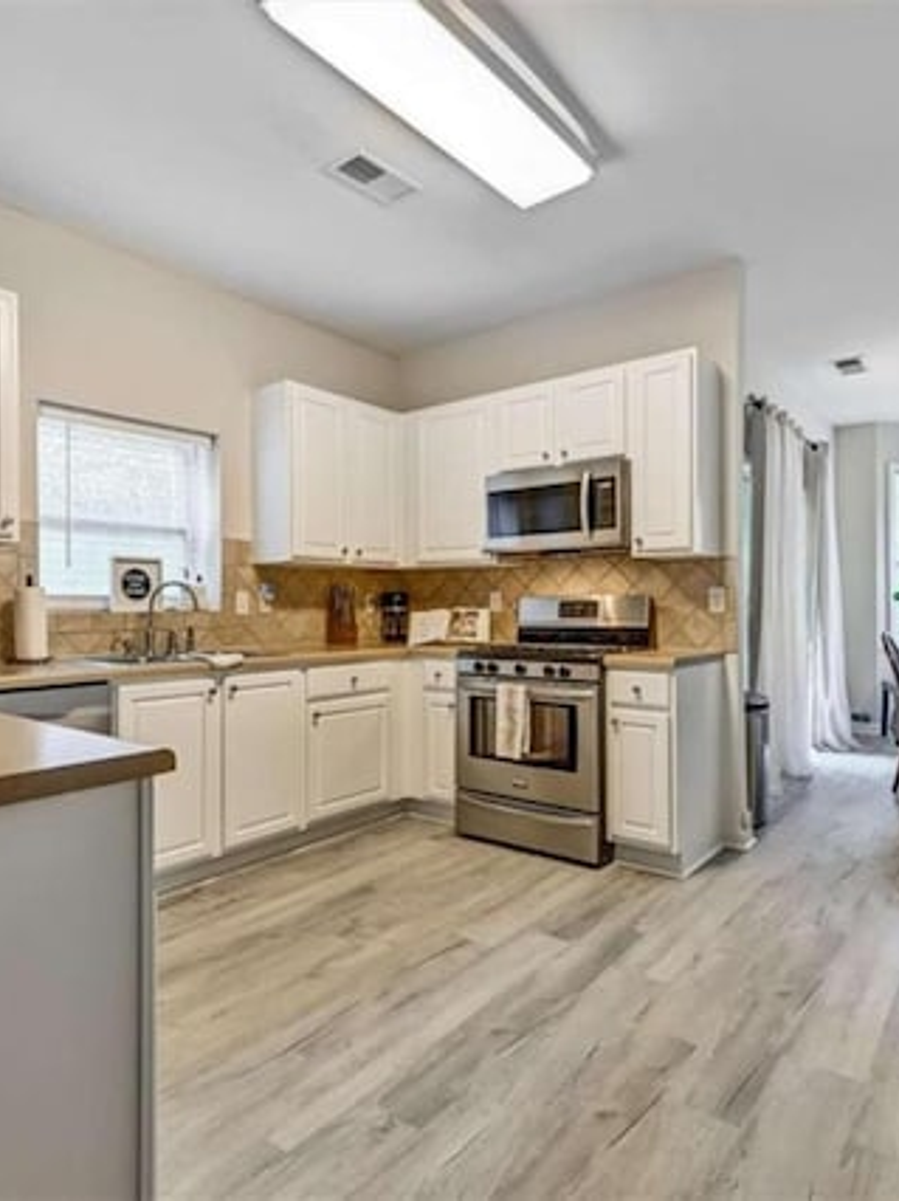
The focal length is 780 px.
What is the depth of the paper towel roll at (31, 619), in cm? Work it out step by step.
Opposite edges: (29, 575), (31, 663)
Actual size ≈ 34.6 cm
Apparent size = √((31 − 29)² + (663 − 575)²) = 88 px
Depth = focal length × actual size / apparent size = 780 × 34.6 / 88 = 306.7 cm
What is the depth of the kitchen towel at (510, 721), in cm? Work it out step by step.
Opposite edges: (513, 682), (512, 760)
Actual size ≈ 36.3 cm
Apparent size = √((513 − 512)² + (760 − 682)²) = 78 px
Depth = focal length × actual size / apparent size = 780 × 36.3 / 78 = 363.0 cm
